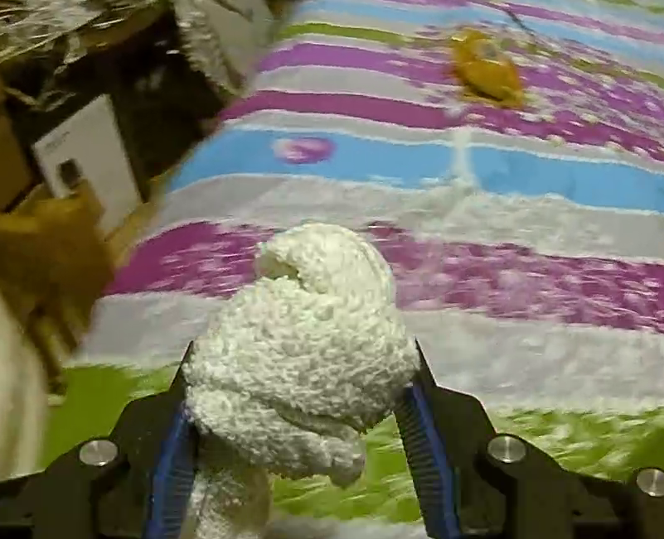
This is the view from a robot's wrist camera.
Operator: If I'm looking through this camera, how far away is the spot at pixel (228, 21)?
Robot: It's about 135.9 cm away.
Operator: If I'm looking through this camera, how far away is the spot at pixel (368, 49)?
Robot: It's about 52.5 cm away.
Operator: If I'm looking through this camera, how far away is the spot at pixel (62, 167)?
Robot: It's about 91.3 cm away.
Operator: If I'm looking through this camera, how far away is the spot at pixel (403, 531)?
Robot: It's about 16.6 cm away.
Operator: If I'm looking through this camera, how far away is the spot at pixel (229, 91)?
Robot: It's about 140.7 cm away.
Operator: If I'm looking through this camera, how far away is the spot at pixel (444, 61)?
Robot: It's about 51.0 cm away.
